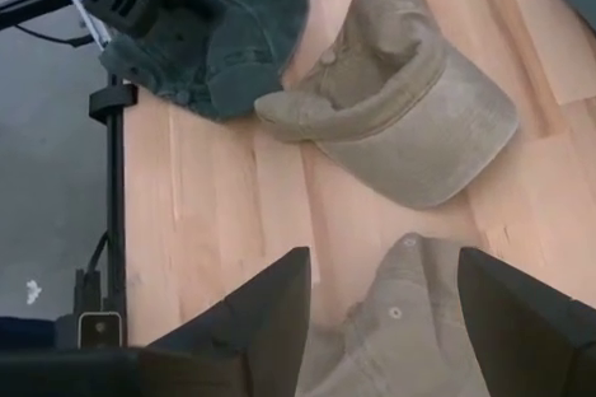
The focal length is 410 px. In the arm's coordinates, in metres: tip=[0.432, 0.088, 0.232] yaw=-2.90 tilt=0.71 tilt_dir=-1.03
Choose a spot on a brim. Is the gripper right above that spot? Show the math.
Brim: at (419, 160)
Where the gripper would land: (434, 303)
Offset right in the picture ≈ -0.006 m
Offset up in the picture ≈ 0.111 m
Picture right, in the arm's axes = (cos(yaw), sin(yaw)) = (cos(-2.90), sin(-2.90)) = (-0.971, -0.239)
Picture up, in the arm's axes = (-sin(yaw), cos(yaw)) = (0.239, -0.971)
Move = offset right × picture right + offset up × picture up = -0.006 × (-0.971, -0.239) + 0.111 × (0.239, -0.971) = (0.032, -0.106) m
Goal = tip + move = (0.432, 0.088) + (0.032, -0.106) = (0.464, -0.018) m
Length of the move = √(0.032² + (-0.106)²) = 0.111 m
Lined up (within 0.02 m)? 0.111 ≥ 0.02, so no
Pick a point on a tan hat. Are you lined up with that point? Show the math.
Tan hat: at (397, 104)
Where the gripper would land: (434, 303)
Offset right in the picture ≈ -0.019 m
Offset up in the picture ≈ 0.151 m
Picture right, in the arm's axes = (cos(yaw), sin(yaw)) = (cos(-2.90), sin(-2.90)) = (-0.971, -0.239)
Picture up, in the arm's axes = (-sin(yaw), cos(yaw)) = (0.239, -0.971)
Move = offset right × picture right + offset up × picture up = -0.019 × (-0.971, -0.239) + 0.151 × (0.239, -0.971) = (0.055, -0.142) m
Goal = tip + move = (0.432, 0.088) + (0.055, -0.142) = (0.487, -0.054) m
Length of the move = √(0.055² + (-0.142)²) = 0.152 m
Lined up (within 0.02 m)? 0.152 ≥ 0.02, so no
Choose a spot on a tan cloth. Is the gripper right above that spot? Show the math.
Tan cloth: at (392, 369)
Where the gripper would land: (434, 303)
Offset right in the picture ≈ -0.028 m
Offset up in the picture ≈ -0.042 m
Picture right, in the arm's axes = (cos(yaw), sin(yaw)) = (cos(-2.90), sin(-2.90)) = (-0.971, -0.239)
Picture up, in the arm's axes = (-sin(yaw), cos(yaw)) = (0.239, -0.971)
Move = offset right × picture right + offset up × picture up = -0.028 × (-0.971, -0.239) + (-0.042) × (0.239, -0.971) = (0.017, 0.047) m
Goal = tip + move = (0.432, 0.088) + (0.017, 0.047) = (0.449, 0.135) m
Length of the move = √(0.017² + 0.047²) = 0.050 m
Lined up (within 0.02 m)? 0.050 ≥ 0.02, so no
